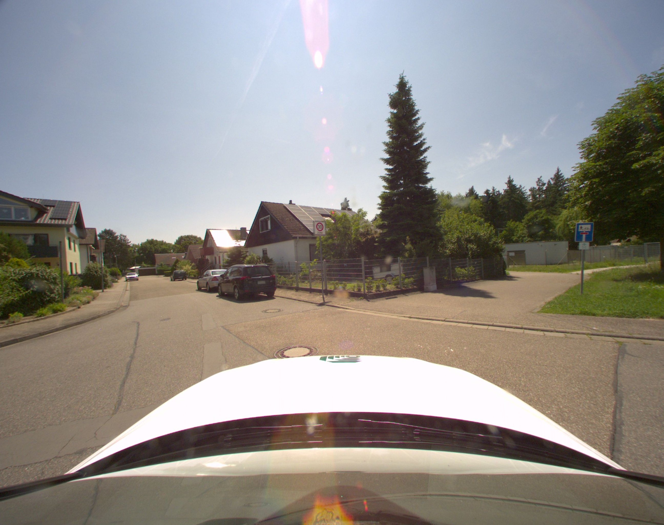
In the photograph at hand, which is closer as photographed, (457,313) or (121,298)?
(457,313)

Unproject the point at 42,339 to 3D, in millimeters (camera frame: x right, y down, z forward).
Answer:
(-7546, 1978, 6365)

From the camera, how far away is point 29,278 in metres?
9.61

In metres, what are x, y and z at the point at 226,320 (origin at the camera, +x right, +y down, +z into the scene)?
(-3.27, 1.73, 7.40)

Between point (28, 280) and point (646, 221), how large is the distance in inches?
1053

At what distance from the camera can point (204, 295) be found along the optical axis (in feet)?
46.1

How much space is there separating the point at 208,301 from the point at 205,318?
423cm

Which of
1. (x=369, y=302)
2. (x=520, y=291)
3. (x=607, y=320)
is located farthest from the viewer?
(x=520, y=291)

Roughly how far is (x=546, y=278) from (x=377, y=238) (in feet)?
40.1

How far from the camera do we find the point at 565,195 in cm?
1491

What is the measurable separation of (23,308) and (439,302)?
1537 centimetres

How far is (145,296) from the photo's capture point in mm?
15708

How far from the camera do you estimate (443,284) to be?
13679mm

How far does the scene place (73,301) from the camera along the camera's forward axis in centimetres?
1173

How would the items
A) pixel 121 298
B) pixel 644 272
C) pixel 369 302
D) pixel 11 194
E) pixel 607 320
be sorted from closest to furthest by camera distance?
pixel 607 320 < pixel 369 302 < pixel 644 272 < pixel 121 298 < pixel 11 194

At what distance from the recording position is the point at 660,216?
10.7 meters

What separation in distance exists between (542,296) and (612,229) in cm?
807

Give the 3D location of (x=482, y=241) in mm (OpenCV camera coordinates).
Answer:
(11074, -1498, 18840)

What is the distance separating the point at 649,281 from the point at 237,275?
17556 mm

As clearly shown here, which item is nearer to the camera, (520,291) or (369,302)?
(369,302)

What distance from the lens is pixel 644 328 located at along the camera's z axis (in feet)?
15.1

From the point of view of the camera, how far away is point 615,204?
1241 centimetres
